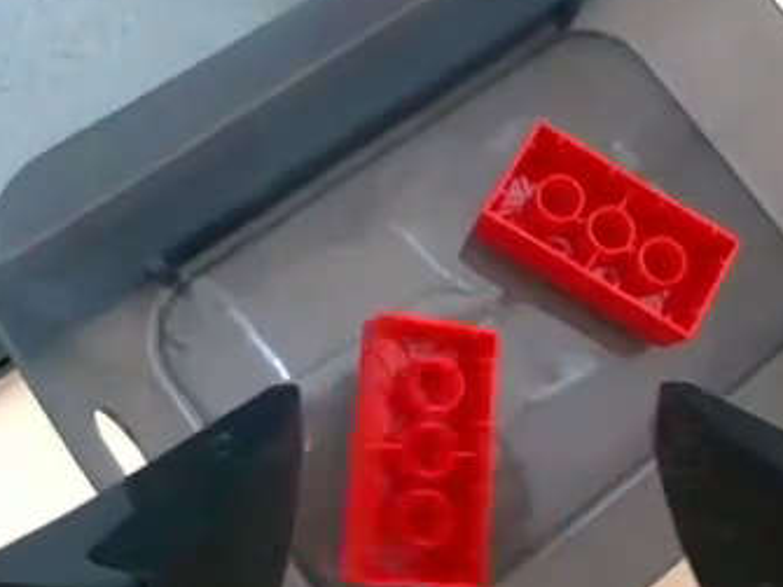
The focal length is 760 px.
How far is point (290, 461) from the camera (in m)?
0.098
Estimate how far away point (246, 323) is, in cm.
21.0
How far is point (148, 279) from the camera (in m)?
0.203
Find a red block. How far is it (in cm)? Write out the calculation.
Location: (601, 235)
Edge pixels: (506, 176), (709, 300)
Apparent span = sqrt((709 - 506)**2 + (300 - 176)**2) = 238 px
Real span ~ 6.1 cm
Depth = focal length * real span / apparent span = 760 * 6.1 / 238 = 19.5 cm
